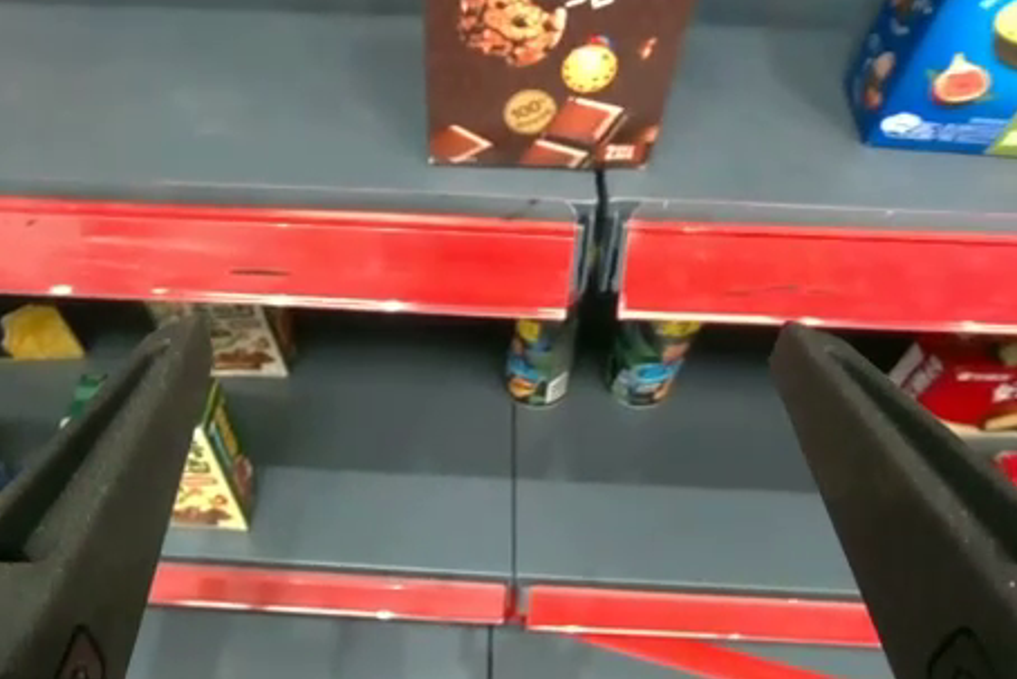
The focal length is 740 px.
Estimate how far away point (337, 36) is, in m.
0.35
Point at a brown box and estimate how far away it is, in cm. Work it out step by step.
Location: (554, 36)
Endpoints: (426, 64), (673, 64)
Size in the image = 673 − 426 = 247 px
Physical size ≈ 8.7 cm
Depth = focal length × physical size / size in the image = 740 × 8.7 / 247 = 26.1 cm
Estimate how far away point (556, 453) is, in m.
0.68
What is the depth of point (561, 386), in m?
0.69
